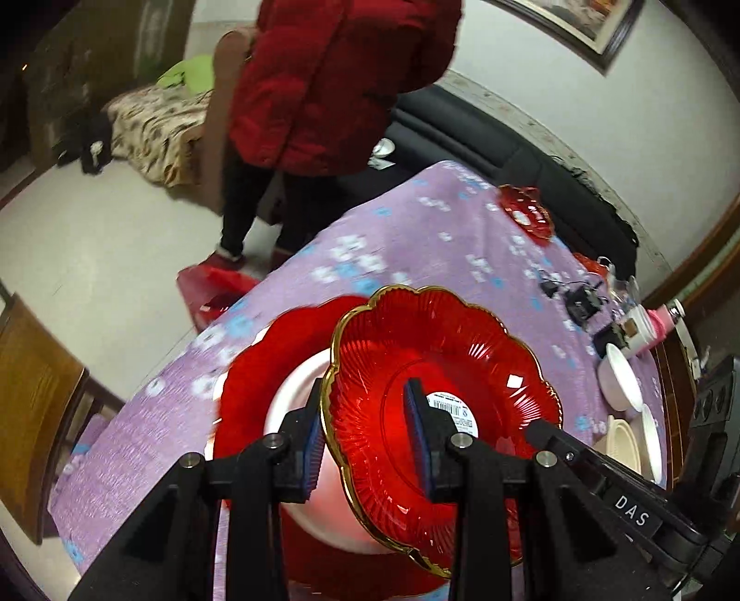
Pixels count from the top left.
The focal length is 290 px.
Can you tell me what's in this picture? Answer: A black gripper is at a shiny red scalloped dish with a gold rim above a table with other dishes, while someone in dark trousers stands nearby.
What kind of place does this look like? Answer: It looks like a living area in a home, with a cloth-covered table and a black sofa along the wall.
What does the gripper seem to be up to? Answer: It seems to be picking up or putting down a dish over other dishes on the table.
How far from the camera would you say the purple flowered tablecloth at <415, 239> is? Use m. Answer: 0.340 meters
